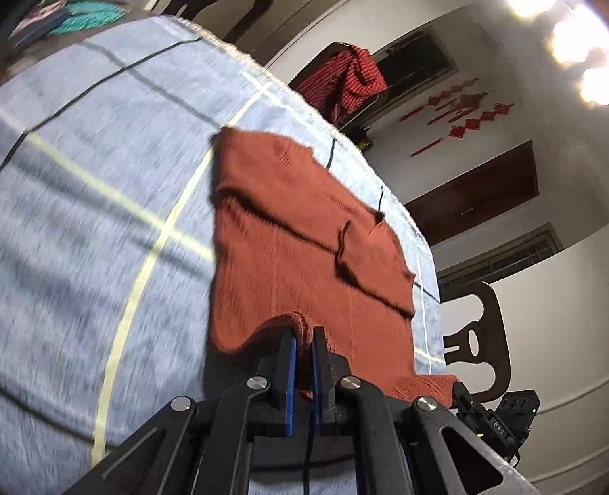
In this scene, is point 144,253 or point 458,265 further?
point 458,265

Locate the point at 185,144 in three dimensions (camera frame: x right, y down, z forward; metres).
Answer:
(-0.111, -0.099, 0.200)

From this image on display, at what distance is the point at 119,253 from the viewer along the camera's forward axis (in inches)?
4.97

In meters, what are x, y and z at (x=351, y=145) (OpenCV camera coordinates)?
(0.111, -0.243, 0.543)

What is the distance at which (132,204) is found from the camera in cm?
14.3

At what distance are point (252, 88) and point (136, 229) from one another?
29.1cm

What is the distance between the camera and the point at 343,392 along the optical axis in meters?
0.07

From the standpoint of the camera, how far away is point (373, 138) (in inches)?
114.57

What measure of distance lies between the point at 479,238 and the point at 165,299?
9.976 feet

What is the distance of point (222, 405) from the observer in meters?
0.06

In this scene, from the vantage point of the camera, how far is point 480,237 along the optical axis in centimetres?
233.2

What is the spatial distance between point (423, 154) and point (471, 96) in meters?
1.00

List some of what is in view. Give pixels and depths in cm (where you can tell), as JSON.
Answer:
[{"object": "dark wooden chair", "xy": [479, 334], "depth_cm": 57.8}, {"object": "rust-red knitted sweater", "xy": [297, 249], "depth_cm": 24.7}, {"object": "blue checked tablecloth", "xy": [83, 232]}]

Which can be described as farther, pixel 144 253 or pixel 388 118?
pixel 388 118

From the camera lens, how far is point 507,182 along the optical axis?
6.035ft

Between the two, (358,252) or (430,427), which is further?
(358,252)

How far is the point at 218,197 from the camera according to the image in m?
0.20

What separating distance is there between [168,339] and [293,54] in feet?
5.23
